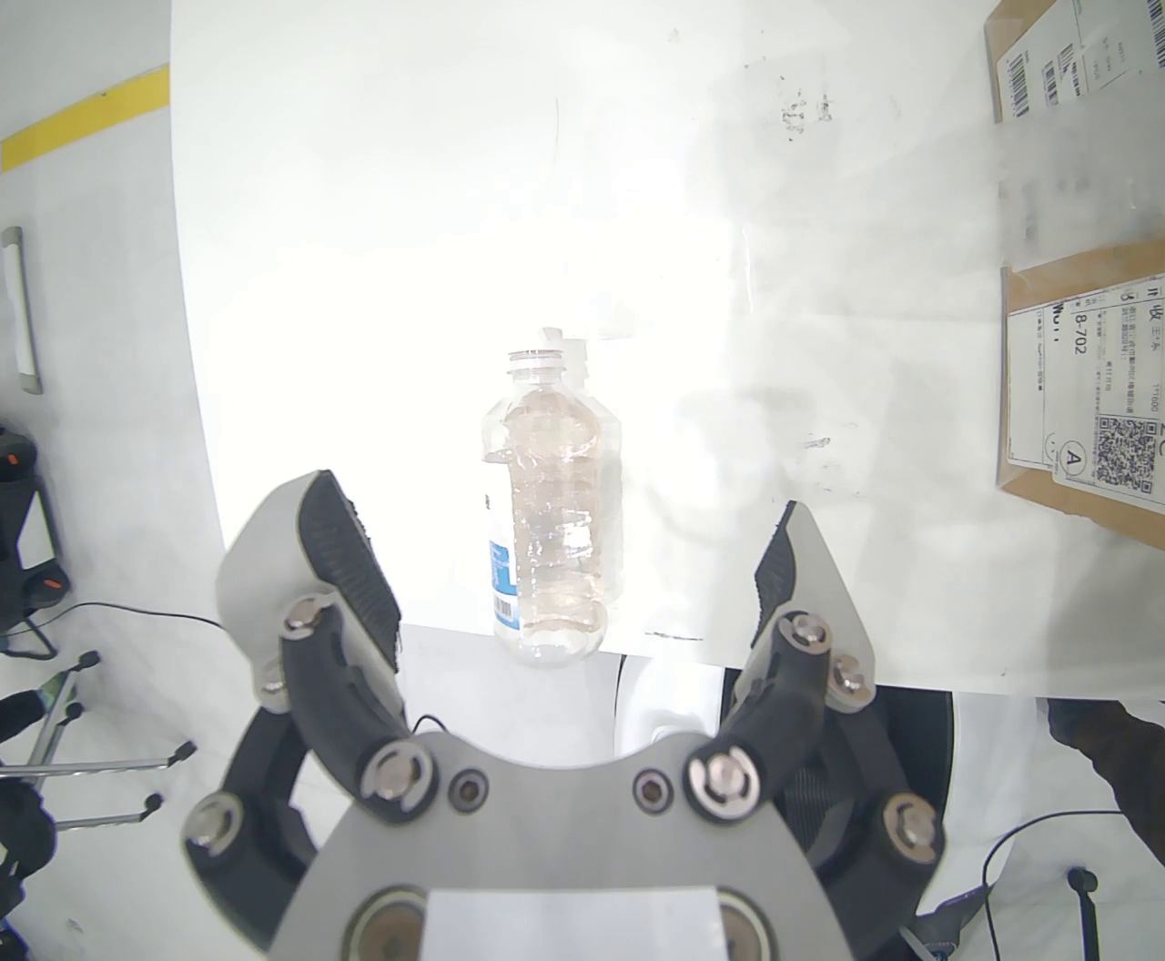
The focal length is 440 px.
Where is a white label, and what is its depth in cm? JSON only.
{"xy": [499, 495], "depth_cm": 22.1}
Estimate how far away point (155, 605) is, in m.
1.262
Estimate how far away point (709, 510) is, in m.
0.260
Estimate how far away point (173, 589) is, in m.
1.228
